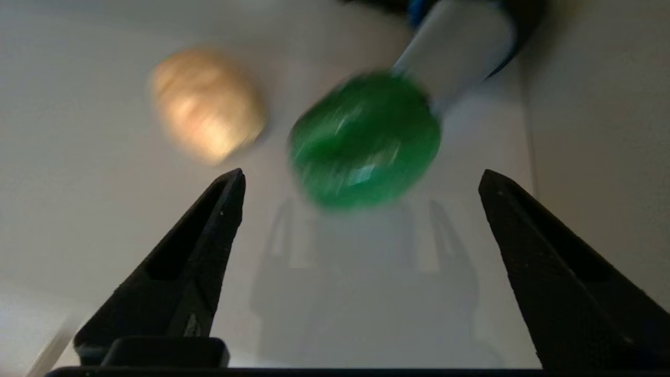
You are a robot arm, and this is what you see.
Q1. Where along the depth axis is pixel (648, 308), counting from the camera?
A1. Approx. 7.0 cm.

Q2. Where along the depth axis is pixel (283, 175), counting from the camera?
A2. Approx. 21.9 cm.

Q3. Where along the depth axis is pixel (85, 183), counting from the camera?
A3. Approx. 20.5 cm.

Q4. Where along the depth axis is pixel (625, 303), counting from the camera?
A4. Approx. 7.1 cm.

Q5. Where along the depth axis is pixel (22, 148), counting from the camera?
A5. Approx. 21.6 cm.

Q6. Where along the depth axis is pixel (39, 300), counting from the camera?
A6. Approx. 16.8 cm.

